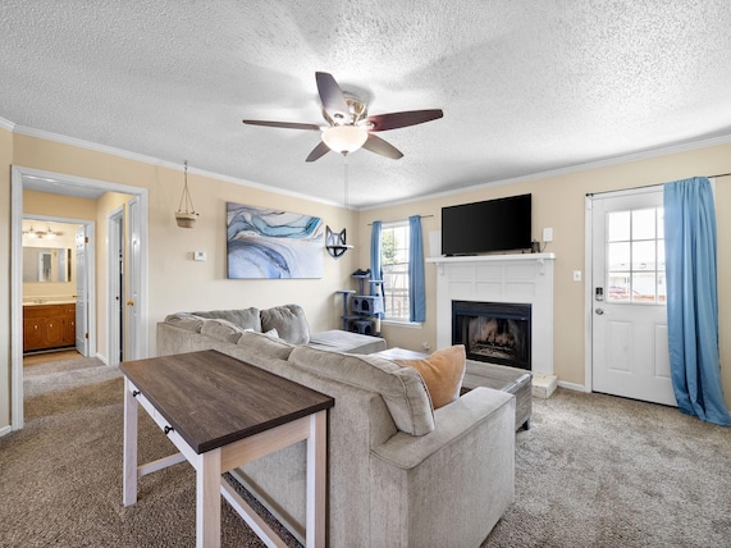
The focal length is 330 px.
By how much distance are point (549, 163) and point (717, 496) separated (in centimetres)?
301

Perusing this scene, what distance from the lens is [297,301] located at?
491cm

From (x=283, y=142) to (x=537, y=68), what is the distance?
208 cm

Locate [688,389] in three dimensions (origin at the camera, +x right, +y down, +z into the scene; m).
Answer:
(2.88, 1.04, 3.01)

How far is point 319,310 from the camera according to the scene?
17.2ft

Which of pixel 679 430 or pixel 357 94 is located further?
pixel 679 430

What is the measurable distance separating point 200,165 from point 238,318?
5.81ft

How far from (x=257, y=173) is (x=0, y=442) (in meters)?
3.23

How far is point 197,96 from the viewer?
2267mm

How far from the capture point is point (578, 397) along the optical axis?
3.47 m

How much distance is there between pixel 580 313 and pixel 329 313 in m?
3.44

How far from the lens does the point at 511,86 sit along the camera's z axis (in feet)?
7.14

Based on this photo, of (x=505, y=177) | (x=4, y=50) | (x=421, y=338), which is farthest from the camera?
(x=421, y=338)

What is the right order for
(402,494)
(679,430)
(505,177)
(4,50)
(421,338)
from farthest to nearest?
(421,338) > (505,177) > (679,430) > (4,50) > (402,494)

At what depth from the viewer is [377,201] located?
214 inches

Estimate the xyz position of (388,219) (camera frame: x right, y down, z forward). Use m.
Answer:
(0.37, -0.90, 5.50)

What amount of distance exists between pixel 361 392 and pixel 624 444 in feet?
8.00

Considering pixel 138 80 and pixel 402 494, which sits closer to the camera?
pixel 402 494

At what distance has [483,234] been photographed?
431cm

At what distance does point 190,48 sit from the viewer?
1.78 meters

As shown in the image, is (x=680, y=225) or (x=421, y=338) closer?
(x=680, y=225)

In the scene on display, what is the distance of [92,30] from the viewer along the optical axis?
165cm

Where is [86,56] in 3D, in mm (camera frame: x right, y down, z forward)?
(-1587, -1231, 1846)
